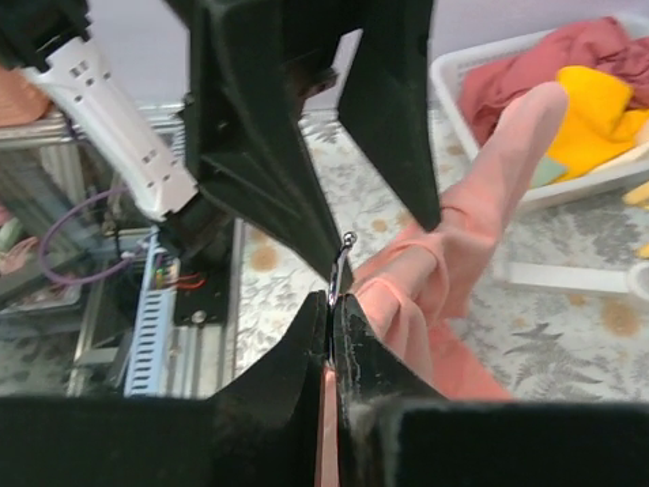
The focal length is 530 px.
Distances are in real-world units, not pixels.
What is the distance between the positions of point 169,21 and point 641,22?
68.3 cm

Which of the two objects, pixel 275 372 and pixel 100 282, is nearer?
pixel 275 372

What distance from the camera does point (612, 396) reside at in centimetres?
59.1

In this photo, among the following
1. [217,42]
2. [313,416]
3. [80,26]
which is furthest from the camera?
[80,26]

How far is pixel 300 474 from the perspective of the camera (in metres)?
0.052

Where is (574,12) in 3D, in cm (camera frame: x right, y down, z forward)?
(36.6, -33.8, 76.0)

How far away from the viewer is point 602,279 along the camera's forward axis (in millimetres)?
646

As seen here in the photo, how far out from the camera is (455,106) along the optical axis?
694 millimetres

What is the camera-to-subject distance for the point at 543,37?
75.0 centimetres

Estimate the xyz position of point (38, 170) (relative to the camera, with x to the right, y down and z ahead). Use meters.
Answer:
(-0.466, -0.119, 0.869)

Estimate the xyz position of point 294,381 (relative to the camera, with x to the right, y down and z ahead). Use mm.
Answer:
(-5, 22, 86)

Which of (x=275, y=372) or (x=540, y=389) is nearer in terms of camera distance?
(x=275, y=372)

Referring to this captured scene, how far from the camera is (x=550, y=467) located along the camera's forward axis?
0.032 meters

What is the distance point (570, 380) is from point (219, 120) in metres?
0.557

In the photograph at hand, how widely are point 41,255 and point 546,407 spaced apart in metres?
0.834

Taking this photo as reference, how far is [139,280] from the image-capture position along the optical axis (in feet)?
2.377

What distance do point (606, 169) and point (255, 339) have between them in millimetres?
479

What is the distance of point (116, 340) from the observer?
0.682m

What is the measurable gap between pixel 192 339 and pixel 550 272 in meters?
0.455

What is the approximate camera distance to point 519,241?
70.3 centimetres

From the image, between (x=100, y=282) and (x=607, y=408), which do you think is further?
(x=100, y=282)

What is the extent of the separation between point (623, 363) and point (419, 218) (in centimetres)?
50.2

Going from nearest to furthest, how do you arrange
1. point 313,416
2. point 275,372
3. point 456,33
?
point 313,416, point 275,372, point 456,33
